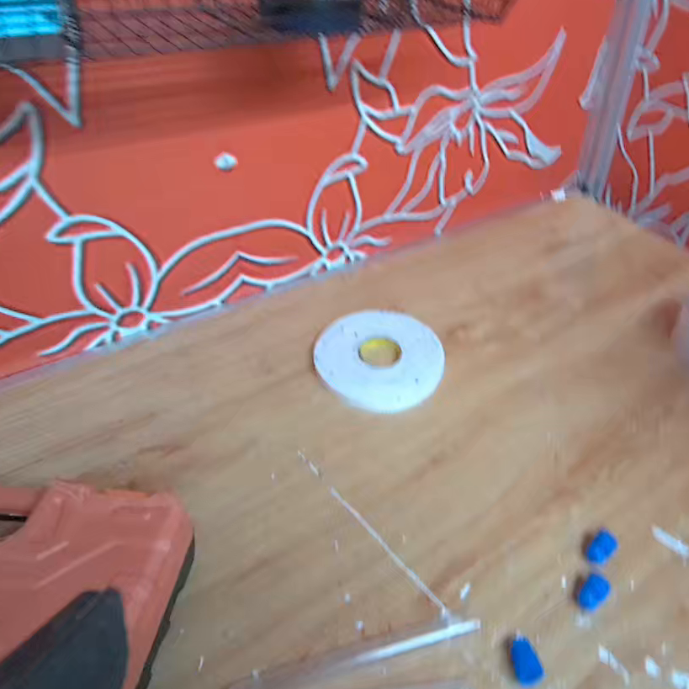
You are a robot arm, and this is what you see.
If the photo were rotated a quarter turn clockwise, would the blue stopper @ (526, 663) end up nearer the bottom or top?
Answer:
bottom
Sweeping across the image from its left edge, which of the tape roll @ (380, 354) or the blue stopper would the gripper draw level with first?
Answer:
the tape roll
To stretch a string straight from the camera to one object, which needs the shorter string, the tape roll or the blue stopper?
Answer:
the blue stopper
